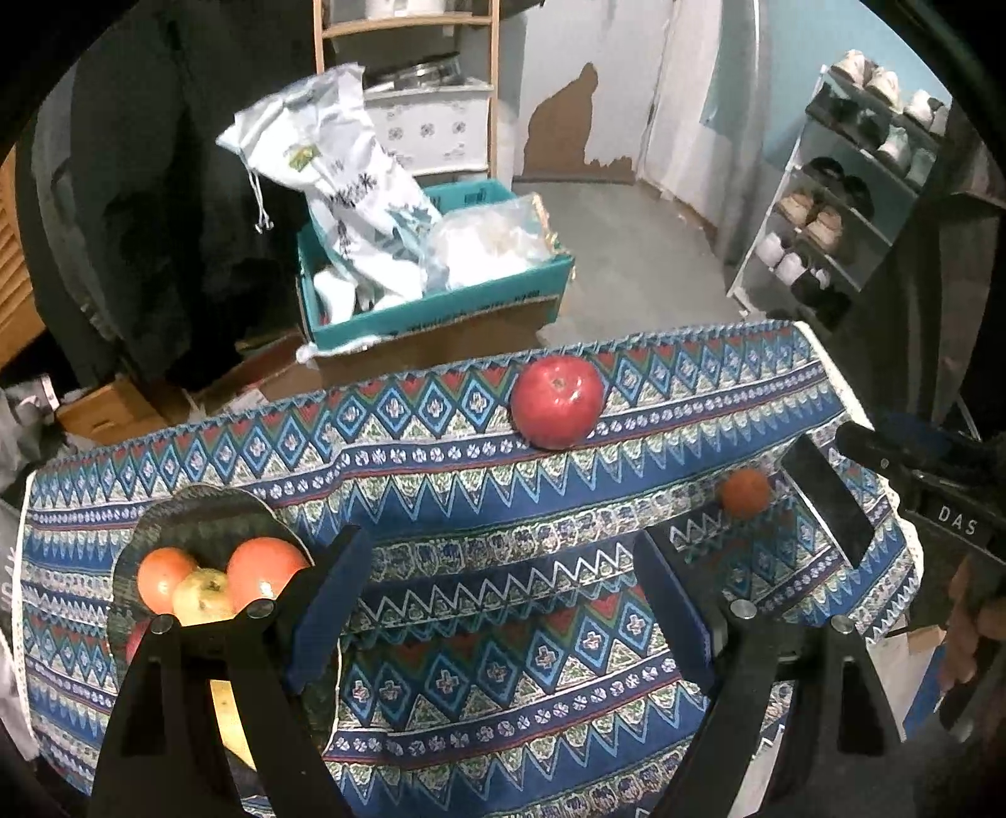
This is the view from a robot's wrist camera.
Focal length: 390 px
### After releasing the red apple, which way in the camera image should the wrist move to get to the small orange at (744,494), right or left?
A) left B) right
B)

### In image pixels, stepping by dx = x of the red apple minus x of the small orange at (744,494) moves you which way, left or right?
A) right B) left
B)

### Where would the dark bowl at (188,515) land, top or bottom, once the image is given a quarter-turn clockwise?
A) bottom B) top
B)

